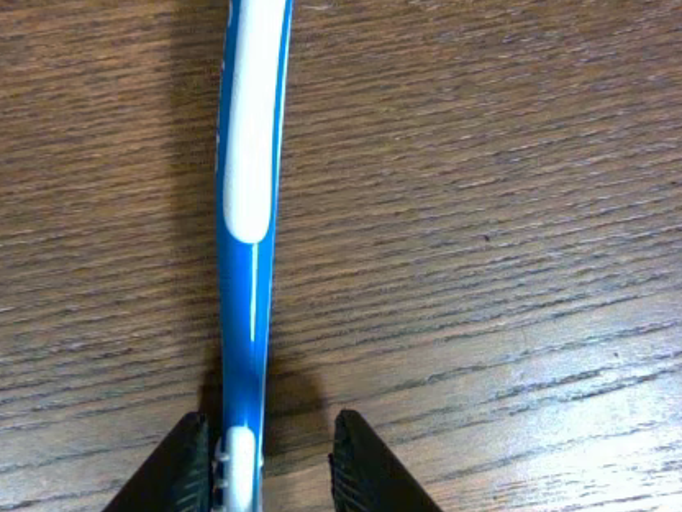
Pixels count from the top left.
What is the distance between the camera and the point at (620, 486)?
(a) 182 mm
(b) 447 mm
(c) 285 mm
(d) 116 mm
d
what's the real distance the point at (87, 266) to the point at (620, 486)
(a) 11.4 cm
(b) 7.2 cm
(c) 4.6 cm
a
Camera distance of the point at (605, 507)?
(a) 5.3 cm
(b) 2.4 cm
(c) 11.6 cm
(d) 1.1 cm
c
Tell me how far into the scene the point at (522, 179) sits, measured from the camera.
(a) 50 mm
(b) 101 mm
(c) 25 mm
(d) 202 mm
b
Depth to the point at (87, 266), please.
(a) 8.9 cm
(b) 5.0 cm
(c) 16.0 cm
a
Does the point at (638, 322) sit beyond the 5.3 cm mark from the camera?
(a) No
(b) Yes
b
